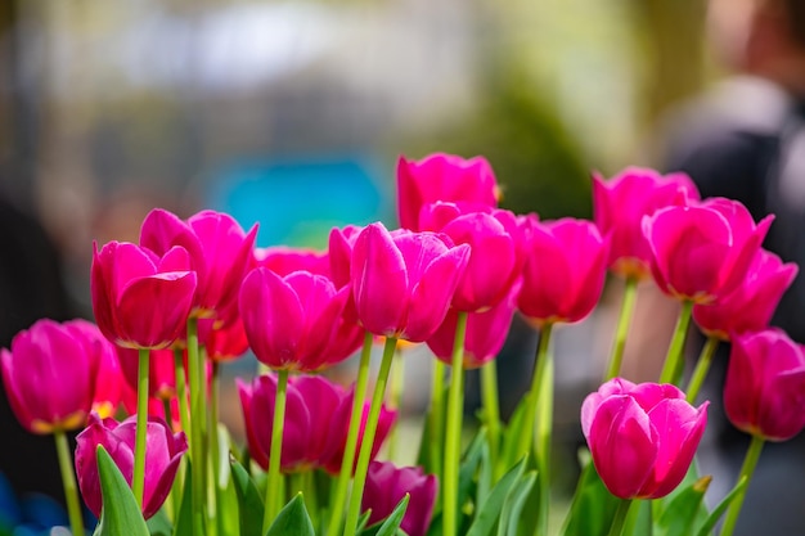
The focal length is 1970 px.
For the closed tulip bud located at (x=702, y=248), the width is 7 cm.
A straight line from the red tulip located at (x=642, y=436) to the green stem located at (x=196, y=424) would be 24 cm long.
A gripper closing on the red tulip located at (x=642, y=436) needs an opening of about 6 cm.
